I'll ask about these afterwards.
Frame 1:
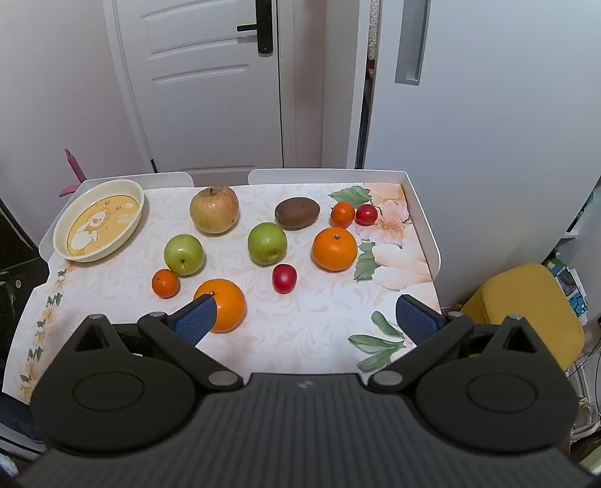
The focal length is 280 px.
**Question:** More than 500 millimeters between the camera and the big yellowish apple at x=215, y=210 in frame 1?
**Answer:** no

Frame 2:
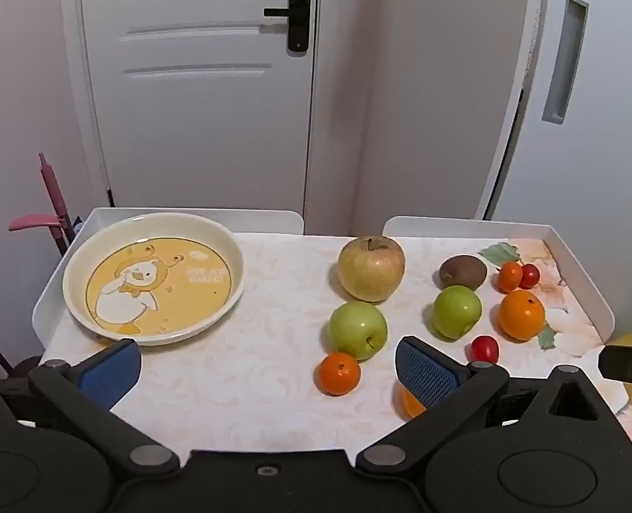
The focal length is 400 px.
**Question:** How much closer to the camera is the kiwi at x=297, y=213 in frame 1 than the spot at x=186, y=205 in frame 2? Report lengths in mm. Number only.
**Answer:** 1075

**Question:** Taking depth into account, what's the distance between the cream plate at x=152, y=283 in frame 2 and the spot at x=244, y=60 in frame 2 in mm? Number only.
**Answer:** 989

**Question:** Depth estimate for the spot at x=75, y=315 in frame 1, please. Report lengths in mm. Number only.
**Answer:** 297

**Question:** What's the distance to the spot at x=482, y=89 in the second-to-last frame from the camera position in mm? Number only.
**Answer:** 404

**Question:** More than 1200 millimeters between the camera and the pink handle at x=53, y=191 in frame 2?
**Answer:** no

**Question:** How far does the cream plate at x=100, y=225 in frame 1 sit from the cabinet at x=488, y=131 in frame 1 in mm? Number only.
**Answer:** 789

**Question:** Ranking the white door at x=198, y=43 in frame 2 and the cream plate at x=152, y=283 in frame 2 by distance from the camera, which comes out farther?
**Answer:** white door

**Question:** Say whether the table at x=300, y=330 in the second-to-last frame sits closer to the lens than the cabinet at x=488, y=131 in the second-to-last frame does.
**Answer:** yes

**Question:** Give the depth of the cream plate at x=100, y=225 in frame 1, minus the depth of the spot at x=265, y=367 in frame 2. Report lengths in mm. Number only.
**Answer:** 60

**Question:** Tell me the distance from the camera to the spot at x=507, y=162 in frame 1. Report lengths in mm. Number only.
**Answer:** 520

